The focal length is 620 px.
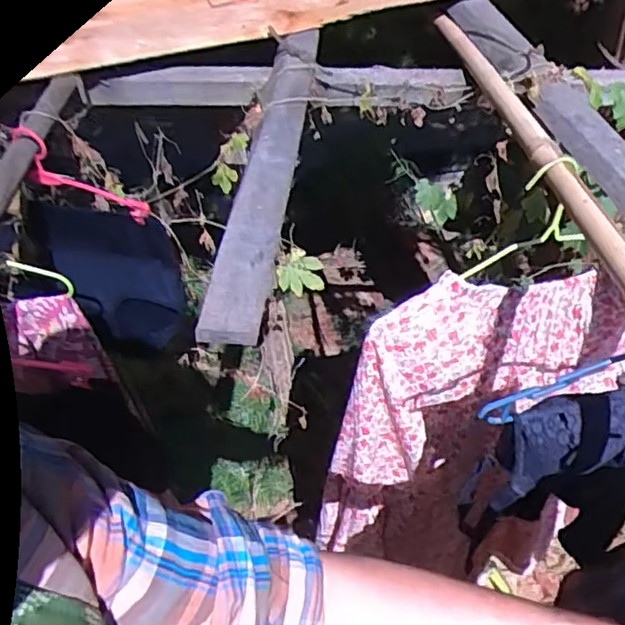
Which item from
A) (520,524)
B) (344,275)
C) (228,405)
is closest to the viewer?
(520,524)

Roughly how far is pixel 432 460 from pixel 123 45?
726mm

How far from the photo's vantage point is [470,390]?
0.838 meters

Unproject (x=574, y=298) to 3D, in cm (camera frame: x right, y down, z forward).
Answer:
(32.7, -1.7, 77.0)

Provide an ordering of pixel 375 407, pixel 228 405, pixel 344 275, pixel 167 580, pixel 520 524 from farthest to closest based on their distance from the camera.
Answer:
pixel 344 275
pixel 228 405
pixel 520 524
pixel 375 407
pixel 167 580

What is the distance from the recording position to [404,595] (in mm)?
396

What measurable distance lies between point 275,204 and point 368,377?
0.900ft

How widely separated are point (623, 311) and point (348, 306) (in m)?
1.784

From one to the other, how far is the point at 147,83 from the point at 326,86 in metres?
0.236

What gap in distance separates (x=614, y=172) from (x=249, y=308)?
0.444 metres

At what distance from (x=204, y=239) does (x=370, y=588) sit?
2.419 feet

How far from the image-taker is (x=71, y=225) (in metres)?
0.754

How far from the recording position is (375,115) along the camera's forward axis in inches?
31.60

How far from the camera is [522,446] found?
0.614m

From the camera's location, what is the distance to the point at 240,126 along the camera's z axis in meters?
0.839

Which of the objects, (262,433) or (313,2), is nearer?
(313,2)

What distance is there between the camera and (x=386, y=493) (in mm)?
1042

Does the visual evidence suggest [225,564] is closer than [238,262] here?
Yes

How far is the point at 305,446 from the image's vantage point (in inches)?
63.39

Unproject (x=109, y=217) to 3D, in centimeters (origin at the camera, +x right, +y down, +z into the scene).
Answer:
(-24.0, -11.3, 73.0)

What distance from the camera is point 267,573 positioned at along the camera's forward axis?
0.349 meters

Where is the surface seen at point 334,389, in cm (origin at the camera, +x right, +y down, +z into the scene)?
(6.1, 21.5, 172.7)

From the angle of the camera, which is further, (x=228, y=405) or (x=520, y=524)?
(x=228, y=405)
